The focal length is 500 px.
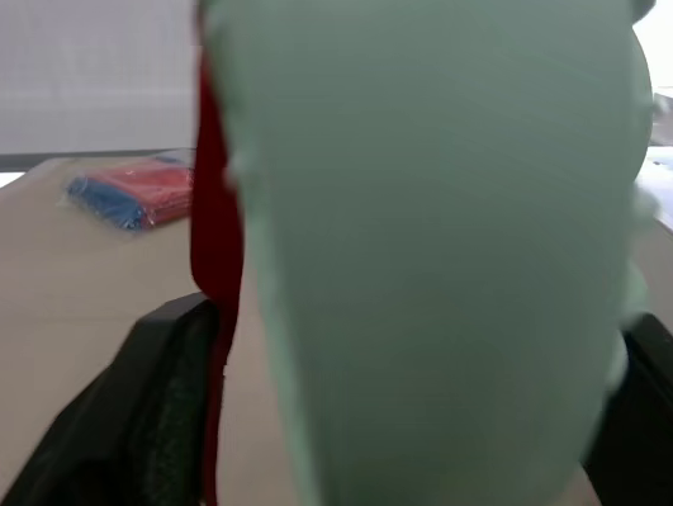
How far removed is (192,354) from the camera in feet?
0.255

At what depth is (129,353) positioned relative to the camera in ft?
0.227

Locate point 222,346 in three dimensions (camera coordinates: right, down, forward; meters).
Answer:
(-0.020, 0.016, 0.088)

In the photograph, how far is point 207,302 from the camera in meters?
0.087

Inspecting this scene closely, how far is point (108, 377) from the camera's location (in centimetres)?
6.5

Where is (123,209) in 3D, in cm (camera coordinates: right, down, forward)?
(-19.5, -3.9, 46.7)

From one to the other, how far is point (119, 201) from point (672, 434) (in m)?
0.487

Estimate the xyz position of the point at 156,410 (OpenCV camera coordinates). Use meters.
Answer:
(-0.023, 0.020, 0.064)

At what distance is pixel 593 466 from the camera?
2.94 inches

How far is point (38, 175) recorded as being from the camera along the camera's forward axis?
2.049 ft

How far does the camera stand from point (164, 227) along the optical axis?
1.544ft

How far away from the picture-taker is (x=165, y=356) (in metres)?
0.069

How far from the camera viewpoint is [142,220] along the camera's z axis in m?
0.460
